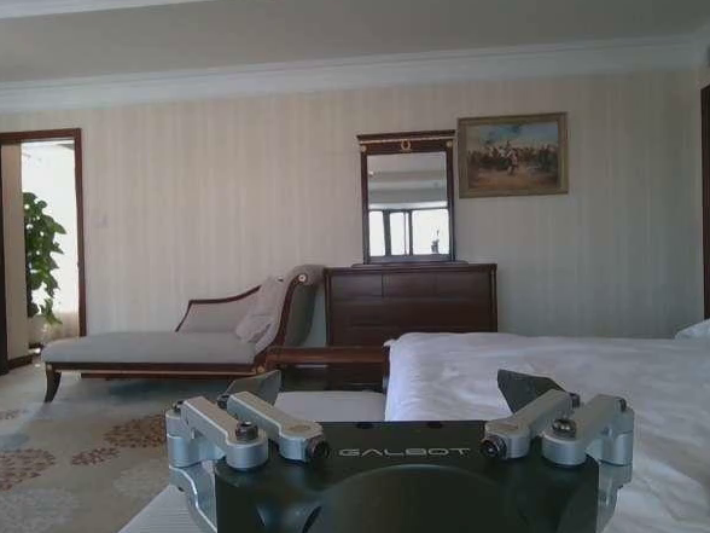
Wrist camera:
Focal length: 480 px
> What is the distance between the camera and pixel (x=169, y=48)? Use m. Roughly is fine.
3.4m.
> Distance between pixel (x=141, y=91) and pixel (x=281, y=50) please
Use m. Roughly is fine.
1.3m.
> Depth-wise, pixel (x=70, y=253) or pixel (x=281, y=50): which comes first?
Pixel (x=281, y=50).
> depth of pixel (x=243, y=169)
Use m. Roughly is fine.
3.8m.
> Range to pixel (x=586, y=103)? Use m. Roughly is fine.
3.5m.
> I want to know how far pixel (x=243, y=169) is from pixel (x=169, y=48). Use m. Roughly is fine.
1.0m.
> is the camera less than 2.3m away from pixel (x=341, y=256)
(yes/no)
No.
> What is the depth value of pixel (x=141, y=91)? Use m. Roughly is fine.
3.9m.
